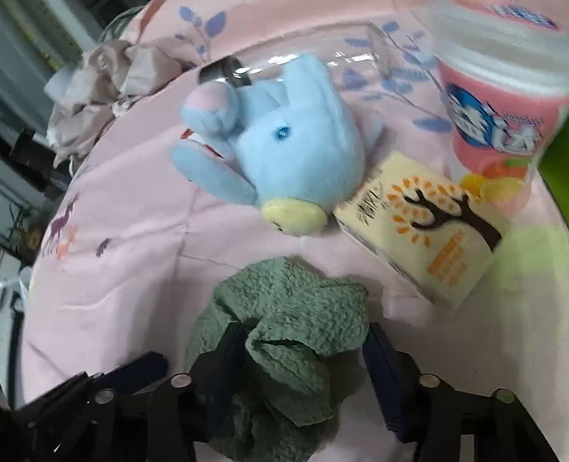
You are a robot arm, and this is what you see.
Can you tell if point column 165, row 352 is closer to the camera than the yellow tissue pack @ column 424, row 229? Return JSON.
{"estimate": false}
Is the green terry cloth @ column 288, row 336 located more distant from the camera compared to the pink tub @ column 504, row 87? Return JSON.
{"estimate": true}
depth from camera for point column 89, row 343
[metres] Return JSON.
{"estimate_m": 0.187}
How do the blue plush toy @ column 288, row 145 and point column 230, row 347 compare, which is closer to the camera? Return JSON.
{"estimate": "point column 230, row 347"}
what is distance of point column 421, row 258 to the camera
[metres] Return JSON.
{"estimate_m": 0.101}
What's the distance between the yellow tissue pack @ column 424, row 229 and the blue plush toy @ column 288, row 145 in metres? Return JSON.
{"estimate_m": 0.068}
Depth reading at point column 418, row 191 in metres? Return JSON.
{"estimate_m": 0.115}
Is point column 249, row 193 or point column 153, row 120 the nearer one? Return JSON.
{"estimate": "point column 249, row 193"}
